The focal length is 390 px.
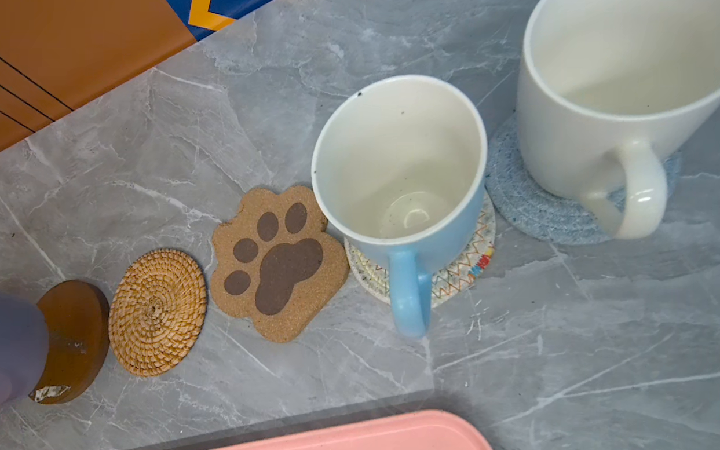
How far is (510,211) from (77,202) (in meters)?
0.433

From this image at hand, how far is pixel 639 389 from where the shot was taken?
229mm

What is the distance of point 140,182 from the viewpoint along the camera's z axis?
1.272 feet

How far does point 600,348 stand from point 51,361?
439mm

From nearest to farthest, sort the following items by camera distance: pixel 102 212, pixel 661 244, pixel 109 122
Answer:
pixel 661 244 < pixel 102 212 < pixel 109 122

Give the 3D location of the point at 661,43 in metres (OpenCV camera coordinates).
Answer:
(0.146, -0.082, 0.218)

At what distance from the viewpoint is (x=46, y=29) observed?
1.324ft

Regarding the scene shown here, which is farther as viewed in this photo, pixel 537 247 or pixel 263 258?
pixel 263 258

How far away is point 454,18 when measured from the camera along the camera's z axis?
0.350 meters

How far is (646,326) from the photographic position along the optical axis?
240 millimetres

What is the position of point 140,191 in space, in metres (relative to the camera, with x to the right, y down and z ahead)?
(-0.228, -0.032, 0.383)

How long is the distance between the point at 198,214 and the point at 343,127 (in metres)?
0.203

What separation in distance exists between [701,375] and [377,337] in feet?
0.572

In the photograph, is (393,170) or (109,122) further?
(109,122)

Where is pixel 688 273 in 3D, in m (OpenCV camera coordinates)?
(0.183, 0.027, 0.244)

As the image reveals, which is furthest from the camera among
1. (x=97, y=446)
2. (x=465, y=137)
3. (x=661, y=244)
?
(x=97, y=446)

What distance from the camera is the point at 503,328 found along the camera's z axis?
25.6cm

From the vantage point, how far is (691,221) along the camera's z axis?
25.3cm

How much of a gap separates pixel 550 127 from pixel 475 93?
132 mm

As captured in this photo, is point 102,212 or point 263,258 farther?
point 102,212

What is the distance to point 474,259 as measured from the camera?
0.270 m

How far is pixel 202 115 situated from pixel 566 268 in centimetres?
34.6

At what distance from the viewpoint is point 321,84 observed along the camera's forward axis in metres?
0.365
